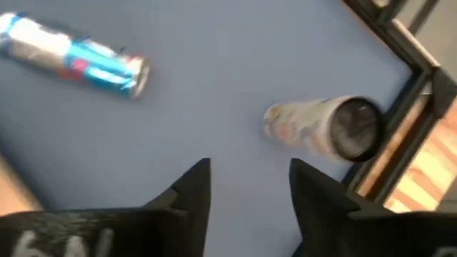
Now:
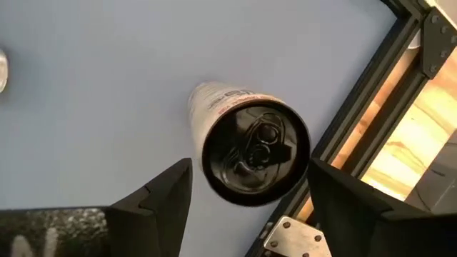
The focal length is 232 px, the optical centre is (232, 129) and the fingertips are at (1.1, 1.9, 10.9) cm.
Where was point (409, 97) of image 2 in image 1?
[425, 131]
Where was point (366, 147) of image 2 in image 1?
[392, 171]
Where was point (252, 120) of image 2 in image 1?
[353, 109]
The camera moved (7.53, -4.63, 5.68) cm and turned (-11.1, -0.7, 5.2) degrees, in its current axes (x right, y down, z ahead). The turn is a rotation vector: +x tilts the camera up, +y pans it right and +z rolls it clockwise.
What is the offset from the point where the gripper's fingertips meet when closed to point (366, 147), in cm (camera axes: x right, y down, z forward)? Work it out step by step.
Match in image 1: (392, 171)
Lens distortion: small
Corrected for the turn = (392, 171) rotated by (11.1, 0.7, -5.2) degrees = (396, 111)
Parallax in y = 111 - 147 = -36 px
Pixels from centre = 111 - 129 = -18 px
Depth = (focal length × move down - pixels from centre × move ahead) / parallax = (232 × (-4.63) - (-18) × 5.68) / (-36) = (-1074.16 - (-102.24)) / (-36) = -971.92 / (-36) = 27.0 cm
Right of the camera ≈ 15.8 cm
Down from the camera ≈ 2.1 cm
Offset = (right, down, depth) - fingertips = (15.8, 2.1, 27.0) - (1.1, 1.9, 10.9) = (14.7, 0.2, 16.1) cm
Between the fingers? no
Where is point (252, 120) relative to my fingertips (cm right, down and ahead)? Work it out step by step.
Match in image 1: (353, 109)
Lens distortion: small
Corrected for the turn = (353, 109) rotated by (11.1, 0.7, -5.2) degrees = (357, 50)
Parallax in x = 357 - 252 = 105 px
Pixels from centre = 357 - 232 = 125 px
Depth = (focal length × move right - pixels from centre × move ahead) / parallax = (232 × 7.53 - 125 × 5.68) / 105 = (1746.96 - 710) / 105 = 1036.96 / 105 = 9.9 cm
Right of the camera = (x - centre x) × depth / focal length = (252 - 232) × 9.9 / 232 = 0.9 cm
Down from the camera = (y - centre y) × depth / focal length = (120 - 129) × 9.9 / 232 = -0.4 cm
Offset = (right, down, depth) - fingertips = (0.9, -0.4, 9.9) - (1.1, 1.9, 10.9) = (-0.2, -2.3, -1.0) cm
Between the fingers? no
